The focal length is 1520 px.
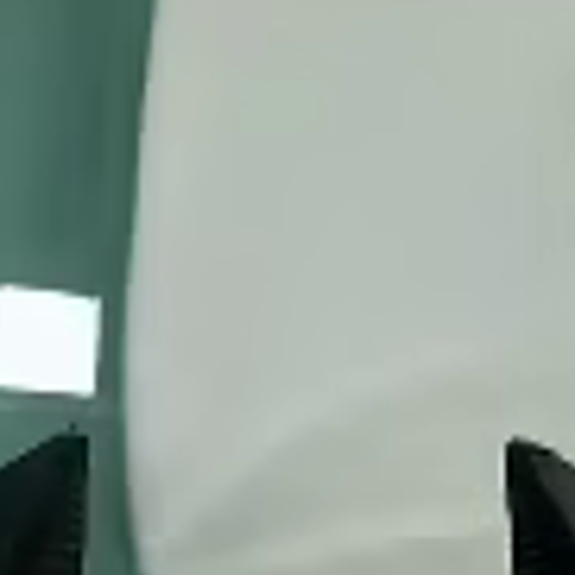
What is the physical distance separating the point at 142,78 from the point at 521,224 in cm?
8.6

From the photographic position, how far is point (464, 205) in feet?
0.90

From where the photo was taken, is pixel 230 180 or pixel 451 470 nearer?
pixel 230 180

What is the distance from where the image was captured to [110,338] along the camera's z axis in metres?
0.26

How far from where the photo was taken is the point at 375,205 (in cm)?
26.4

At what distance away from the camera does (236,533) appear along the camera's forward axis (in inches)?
11.61

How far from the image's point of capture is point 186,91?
0.769 feet

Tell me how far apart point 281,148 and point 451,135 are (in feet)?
0.11

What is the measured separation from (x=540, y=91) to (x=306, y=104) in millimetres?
46

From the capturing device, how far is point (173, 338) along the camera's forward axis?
0.26 metres

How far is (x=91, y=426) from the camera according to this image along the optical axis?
0.27 m

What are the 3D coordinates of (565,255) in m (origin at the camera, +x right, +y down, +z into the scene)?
(0.054, -0.006, 0.293)

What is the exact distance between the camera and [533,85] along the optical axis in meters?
0.26

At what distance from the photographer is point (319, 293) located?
10.63 inches

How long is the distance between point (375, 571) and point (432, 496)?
2.1 centimetres

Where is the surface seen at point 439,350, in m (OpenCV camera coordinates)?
(0.029, 0.012, 0.292)

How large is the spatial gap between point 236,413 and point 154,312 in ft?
0.10

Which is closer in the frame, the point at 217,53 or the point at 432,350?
the point at 217,53

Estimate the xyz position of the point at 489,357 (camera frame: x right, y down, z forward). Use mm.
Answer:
(40, 14, 300)

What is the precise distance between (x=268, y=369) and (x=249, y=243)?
2.9 centimetres
